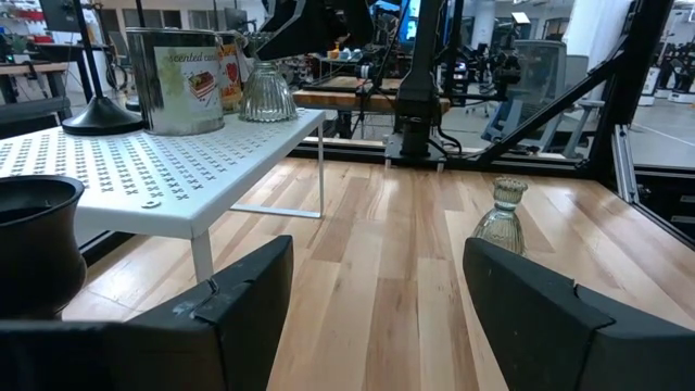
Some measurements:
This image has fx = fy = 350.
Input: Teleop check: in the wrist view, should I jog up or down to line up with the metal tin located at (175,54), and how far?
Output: 7.0 cm up
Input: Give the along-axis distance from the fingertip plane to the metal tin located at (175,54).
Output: 25.0 cm
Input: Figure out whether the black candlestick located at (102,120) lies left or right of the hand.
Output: left
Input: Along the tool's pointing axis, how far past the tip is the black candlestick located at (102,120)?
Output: 25.5 cm
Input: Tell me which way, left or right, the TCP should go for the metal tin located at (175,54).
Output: left
